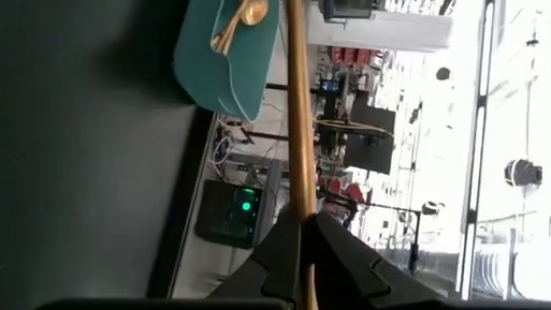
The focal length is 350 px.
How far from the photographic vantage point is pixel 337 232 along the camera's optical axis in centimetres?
8.9

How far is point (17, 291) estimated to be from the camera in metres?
0.240

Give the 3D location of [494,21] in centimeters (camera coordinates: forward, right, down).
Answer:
(371.0, 230.5, -139.9)

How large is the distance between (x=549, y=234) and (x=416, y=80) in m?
2.116

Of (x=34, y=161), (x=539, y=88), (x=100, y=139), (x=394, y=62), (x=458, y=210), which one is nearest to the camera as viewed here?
(x=34, y=161)

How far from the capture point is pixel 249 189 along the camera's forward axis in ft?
9.262

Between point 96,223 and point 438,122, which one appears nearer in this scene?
point 96,223

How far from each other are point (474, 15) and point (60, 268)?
459.7cm

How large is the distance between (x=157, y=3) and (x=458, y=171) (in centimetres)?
387.9

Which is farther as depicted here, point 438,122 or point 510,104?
point 438,122

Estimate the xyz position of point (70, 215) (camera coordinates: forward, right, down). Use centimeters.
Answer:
(28.2, -16.9, 5.0)

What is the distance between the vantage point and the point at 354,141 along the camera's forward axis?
2.807 meters

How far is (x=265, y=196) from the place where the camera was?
2.810 meters

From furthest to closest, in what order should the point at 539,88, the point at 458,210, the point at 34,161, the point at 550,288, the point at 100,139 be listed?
the point at 458,210
the point at 539,88
the point at 550,288
the point at 100,139
the point at 34,161

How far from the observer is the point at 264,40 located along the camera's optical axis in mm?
539

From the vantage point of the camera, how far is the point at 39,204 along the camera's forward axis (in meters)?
0.249

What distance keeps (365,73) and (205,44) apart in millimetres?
4323

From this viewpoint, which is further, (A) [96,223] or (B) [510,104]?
(B) [510,104]

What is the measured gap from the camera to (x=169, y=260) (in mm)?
452

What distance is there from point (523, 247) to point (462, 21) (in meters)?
2.485

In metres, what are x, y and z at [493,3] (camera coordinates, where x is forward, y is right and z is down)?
(3.762, 2.322, -1.611)

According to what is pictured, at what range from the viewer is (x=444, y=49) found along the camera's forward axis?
3.960 meters

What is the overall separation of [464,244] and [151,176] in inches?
144.90
